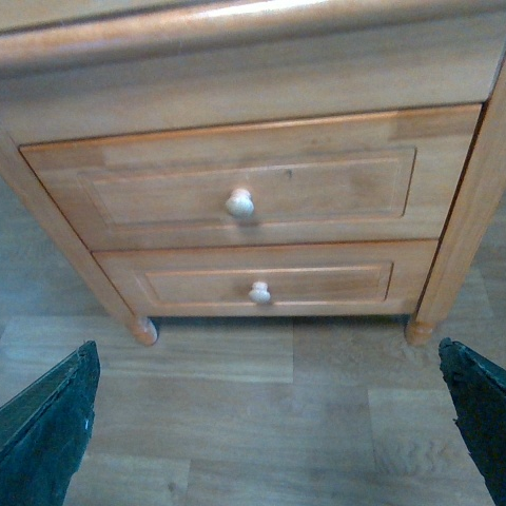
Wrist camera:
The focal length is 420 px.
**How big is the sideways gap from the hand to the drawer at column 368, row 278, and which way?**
right 0.147 m

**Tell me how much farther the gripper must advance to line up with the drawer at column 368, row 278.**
approx. 0.322 m

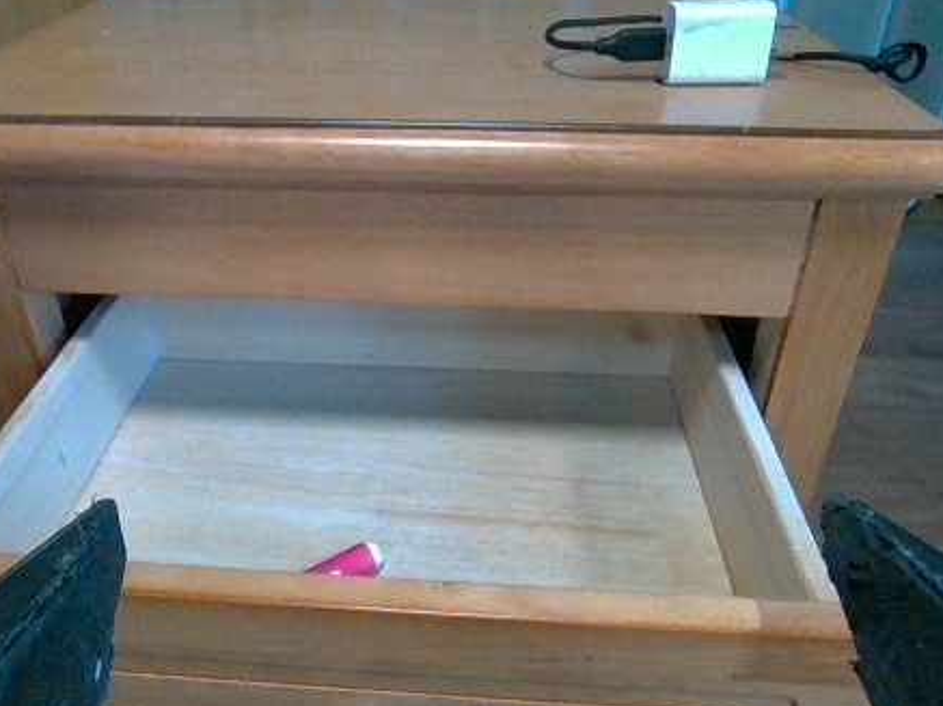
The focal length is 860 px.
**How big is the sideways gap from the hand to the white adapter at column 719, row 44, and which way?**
right 0.144 m

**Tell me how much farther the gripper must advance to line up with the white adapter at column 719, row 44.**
approx. 0.337 m

